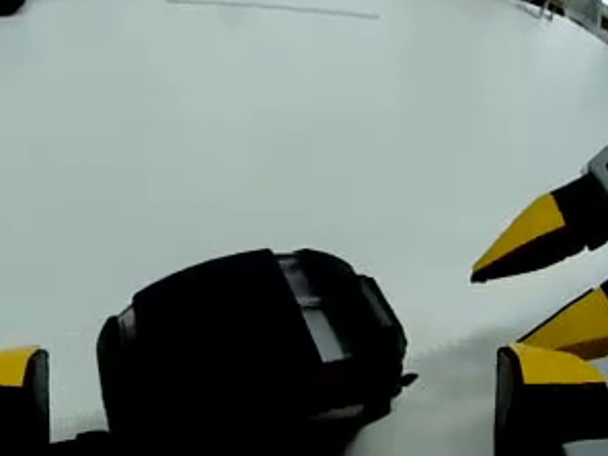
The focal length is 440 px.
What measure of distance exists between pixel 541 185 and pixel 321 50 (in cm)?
26.9

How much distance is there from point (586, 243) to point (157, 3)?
49.8cm

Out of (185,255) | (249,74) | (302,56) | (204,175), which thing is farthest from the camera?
(302,56)

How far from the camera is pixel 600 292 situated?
0.465ft

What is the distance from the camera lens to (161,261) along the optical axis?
0.677 ft

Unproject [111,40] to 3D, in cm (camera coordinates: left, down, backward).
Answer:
(18.3, -17.3, -35.5)

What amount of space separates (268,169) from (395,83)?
0.225m

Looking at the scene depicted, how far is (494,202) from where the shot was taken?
31.4cm

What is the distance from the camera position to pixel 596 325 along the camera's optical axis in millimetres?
136

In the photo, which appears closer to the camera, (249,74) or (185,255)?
(185,255)

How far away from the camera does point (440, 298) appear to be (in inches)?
9.22

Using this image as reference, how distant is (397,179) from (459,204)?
4.9 cm

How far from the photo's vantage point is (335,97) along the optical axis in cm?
37.1

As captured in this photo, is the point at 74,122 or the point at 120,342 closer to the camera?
the point at 120,342

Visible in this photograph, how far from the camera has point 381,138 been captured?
0.339 meters

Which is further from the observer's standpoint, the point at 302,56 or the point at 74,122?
the point at 302,56

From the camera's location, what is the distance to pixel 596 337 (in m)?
0.134

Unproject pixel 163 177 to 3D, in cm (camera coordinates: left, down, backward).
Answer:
(8.3, -2.8, -24.7)

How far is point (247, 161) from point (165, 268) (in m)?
0.101

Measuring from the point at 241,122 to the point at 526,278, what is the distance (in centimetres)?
22.8

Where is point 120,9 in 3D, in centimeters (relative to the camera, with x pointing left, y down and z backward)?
(20.9, -24.0, -41.3)

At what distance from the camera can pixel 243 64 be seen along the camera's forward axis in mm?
374

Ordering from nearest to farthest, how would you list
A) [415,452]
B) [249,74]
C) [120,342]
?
[120,342] < [415,452] < [249,74]
